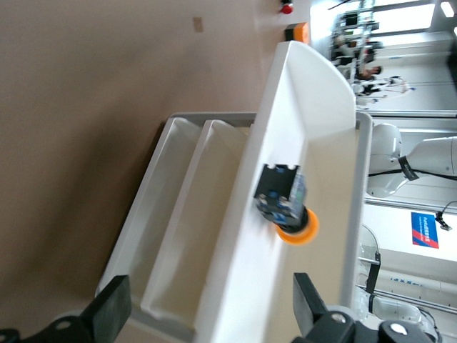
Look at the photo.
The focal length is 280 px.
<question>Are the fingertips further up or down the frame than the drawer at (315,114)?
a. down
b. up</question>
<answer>a</answer>
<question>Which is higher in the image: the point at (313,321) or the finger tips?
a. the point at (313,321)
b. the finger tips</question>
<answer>b</answer>
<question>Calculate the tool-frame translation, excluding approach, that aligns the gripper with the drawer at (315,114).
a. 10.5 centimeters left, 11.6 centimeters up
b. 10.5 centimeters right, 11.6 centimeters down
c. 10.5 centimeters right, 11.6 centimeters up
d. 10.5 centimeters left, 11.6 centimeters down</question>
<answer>c</answer>
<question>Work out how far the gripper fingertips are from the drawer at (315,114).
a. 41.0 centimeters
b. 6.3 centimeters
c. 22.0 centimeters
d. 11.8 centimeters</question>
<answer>c</answer>
